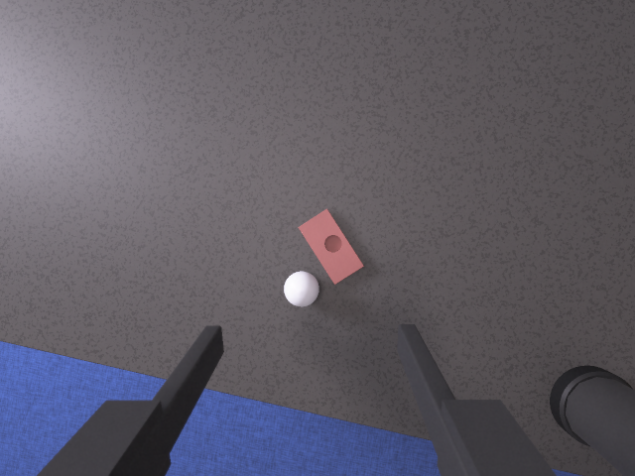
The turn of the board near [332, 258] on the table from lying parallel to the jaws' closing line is 58°.
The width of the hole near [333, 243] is 2.2 cm.
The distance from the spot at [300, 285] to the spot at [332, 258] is 5.6 cm.
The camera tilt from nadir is 4°.
